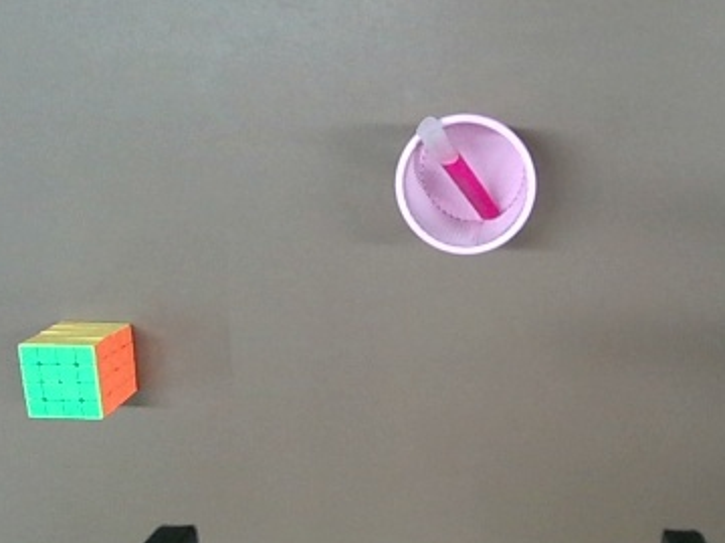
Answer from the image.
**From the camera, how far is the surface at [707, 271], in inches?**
Approximately 22.6 in

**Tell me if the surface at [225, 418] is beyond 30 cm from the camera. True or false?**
True

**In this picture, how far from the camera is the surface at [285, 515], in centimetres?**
Approximately 69.1 cm

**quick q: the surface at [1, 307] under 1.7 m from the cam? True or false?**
True

